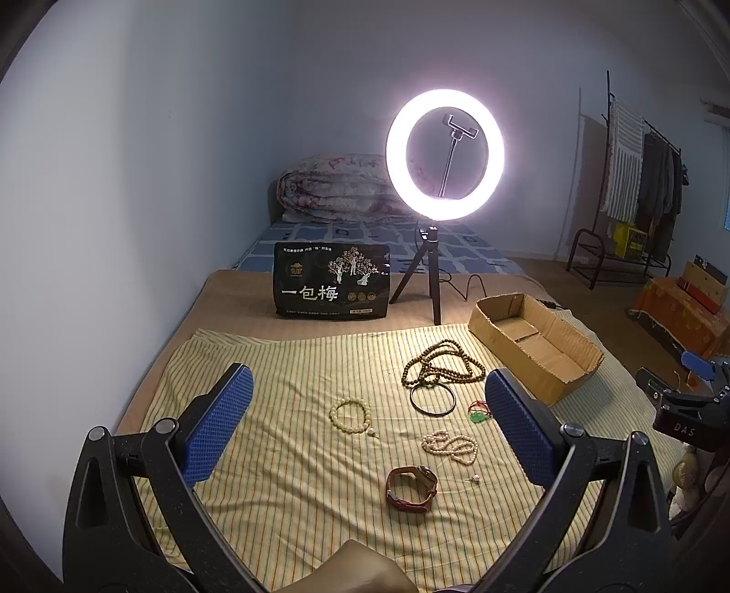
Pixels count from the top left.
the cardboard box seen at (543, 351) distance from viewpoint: 19.0 inches
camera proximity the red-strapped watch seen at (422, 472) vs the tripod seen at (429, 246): the red-strapped watch
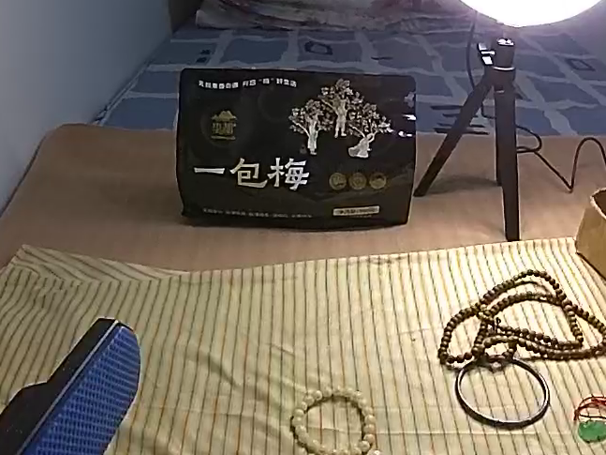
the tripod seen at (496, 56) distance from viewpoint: 21.7 inches
